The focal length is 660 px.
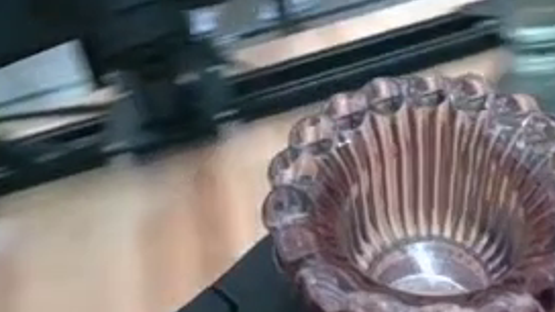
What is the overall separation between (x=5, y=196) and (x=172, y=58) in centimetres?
20.1

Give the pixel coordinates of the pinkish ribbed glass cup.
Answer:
(437, 231)

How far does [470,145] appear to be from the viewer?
9.0cm

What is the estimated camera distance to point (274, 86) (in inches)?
26.60

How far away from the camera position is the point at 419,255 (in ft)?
0.312

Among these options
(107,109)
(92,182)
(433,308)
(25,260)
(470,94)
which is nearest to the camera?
(433,308)

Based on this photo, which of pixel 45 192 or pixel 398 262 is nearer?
pixel 398 262

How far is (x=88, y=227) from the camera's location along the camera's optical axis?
1.903 feet

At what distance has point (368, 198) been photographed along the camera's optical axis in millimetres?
93

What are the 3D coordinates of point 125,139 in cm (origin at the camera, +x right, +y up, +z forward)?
(-13.9, 1.6, 64.5)

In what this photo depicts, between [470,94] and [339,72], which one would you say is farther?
[339,72]

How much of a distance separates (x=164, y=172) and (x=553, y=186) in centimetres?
55.7

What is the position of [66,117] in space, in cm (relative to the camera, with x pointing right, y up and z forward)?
(-21.8, 4.2, 72.7)

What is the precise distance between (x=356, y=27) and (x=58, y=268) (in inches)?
16.31

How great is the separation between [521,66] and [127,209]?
0.402 m

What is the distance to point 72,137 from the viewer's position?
680 mm

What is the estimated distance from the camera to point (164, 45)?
631mm

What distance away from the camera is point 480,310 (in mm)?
69
